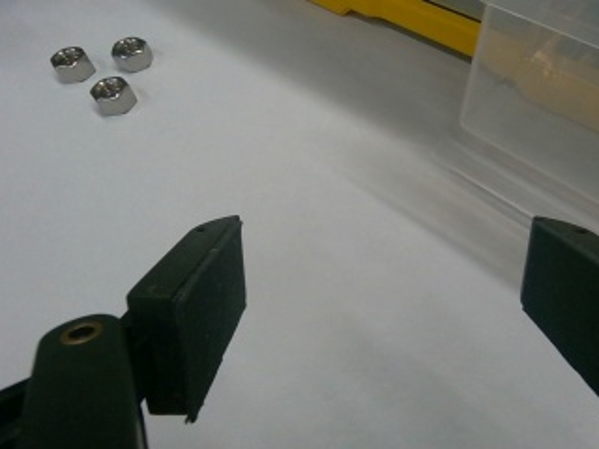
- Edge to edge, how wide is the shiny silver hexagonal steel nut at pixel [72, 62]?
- 20 millimeters
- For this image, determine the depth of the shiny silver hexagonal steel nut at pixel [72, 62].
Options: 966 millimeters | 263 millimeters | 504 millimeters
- 263 millimeters
